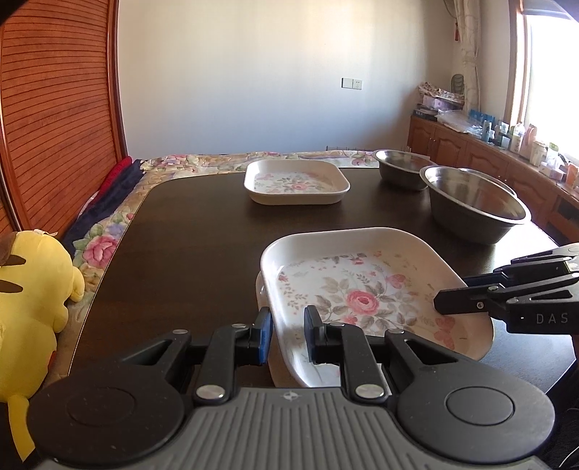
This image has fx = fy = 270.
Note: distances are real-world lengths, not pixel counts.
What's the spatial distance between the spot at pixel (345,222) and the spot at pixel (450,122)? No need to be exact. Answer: 72 in
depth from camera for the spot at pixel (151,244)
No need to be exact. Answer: 11 in
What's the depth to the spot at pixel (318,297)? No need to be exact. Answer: 7 in
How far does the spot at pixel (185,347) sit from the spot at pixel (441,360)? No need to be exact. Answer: 3 in
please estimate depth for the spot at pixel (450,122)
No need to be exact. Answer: 60 in
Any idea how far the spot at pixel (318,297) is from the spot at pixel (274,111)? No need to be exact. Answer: 80 in
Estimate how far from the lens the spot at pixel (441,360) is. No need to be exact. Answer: 3 in
